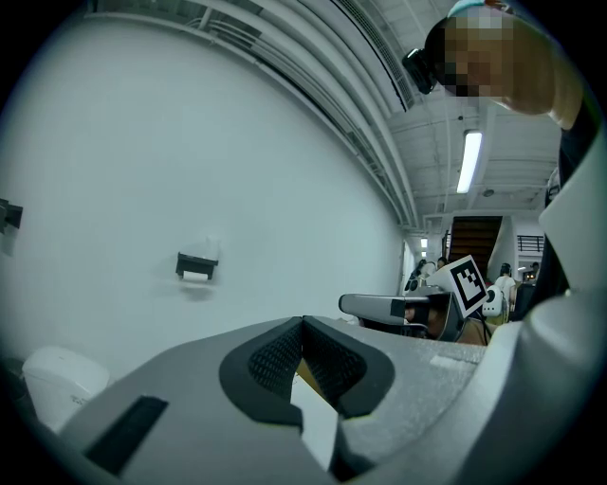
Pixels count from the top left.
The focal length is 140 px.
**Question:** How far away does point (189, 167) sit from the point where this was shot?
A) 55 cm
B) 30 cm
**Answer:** A

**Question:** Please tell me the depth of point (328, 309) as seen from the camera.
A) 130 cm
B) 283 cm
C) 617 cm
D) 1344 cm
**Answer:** A

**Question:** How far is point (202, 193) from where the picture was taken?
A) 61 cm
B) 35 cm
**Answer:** A

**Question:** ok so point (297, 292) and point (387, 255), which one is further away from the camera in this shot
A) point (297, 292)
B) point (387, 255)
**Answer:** B

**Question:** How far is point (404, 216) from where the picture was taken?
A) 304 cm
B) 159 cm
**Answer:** A

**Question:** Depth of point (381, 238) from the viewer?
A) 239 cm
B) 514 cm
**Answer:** A

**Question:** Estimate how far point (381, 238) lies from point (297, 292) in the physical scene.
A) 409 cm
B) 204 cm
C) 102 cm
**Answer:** B

